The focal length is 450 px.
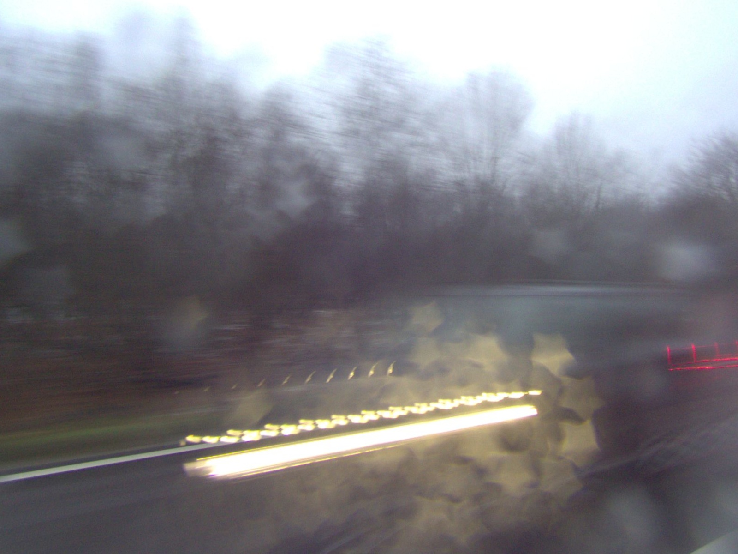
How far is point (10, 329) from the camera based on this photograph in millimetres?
11592

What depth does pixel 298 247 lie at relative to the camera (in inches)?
501

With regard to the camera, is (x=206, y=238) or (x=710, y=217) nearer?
(x=206, y=238)

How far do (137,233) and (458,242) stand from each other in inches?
580

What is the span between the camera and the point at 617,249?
19.5 m

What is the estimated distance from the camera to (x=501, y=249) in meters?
20.2

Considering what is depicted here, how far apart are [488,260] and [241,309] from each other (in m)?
11.6

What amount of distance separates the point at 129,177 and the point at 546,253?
17017 mm

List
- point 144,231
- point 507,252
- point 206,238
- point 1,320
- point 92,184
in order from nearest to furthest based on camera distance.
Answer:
point 92,184 → point 144,231 → point 206,238 → point 1,320 → point 507,252

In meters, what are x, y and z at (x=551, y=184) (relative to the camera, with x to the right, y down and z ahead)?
(7.67, -3.74, 19.16)

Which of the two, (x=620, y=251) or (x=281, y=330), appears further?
(x=620, y=251)

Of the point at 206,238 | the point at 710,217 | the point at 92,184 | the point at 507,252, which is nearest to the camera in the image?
the point at 92,184

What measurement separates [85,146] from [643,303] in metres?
8.88

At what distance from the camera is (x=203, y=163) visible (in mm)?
9642

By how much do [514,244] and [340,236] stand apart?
9.04 m

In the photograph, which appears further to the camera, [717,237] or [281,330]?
[717,237]

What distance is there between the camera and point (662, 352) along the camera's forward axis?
3522mm

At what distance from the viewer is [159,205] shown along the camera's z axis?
805 centimetres

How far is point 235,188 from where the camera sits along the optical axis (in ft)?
41.0

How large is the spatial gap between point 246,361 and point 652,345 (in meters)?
14.1

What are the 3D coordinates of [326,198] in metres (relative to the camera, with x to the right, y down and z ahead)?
(-1.36, -2.39, 14.40)

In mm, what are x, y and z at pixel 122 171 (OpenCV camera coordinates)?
(-4426, -1824, 8158)

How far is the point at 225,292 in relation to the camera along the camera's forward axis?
944 cm
